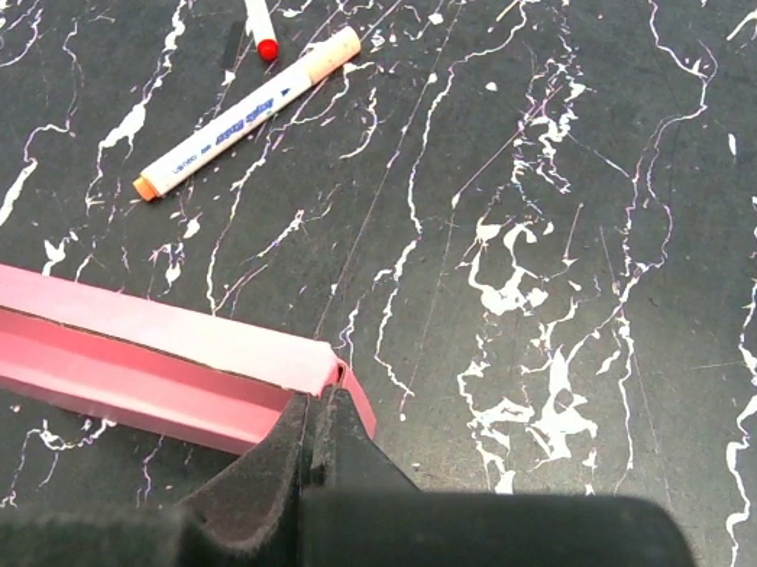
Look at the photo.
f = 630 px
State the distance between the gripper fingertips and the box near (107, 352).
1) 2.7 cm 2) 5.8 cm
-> 2
